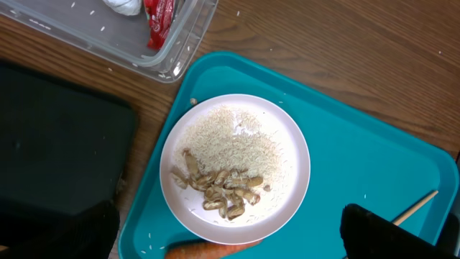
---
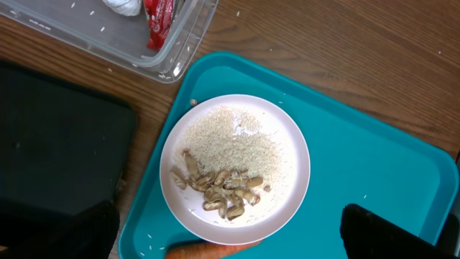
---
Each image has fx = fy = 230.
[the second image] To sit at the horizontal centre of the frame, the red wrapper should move right.
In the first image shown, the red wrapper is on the left.
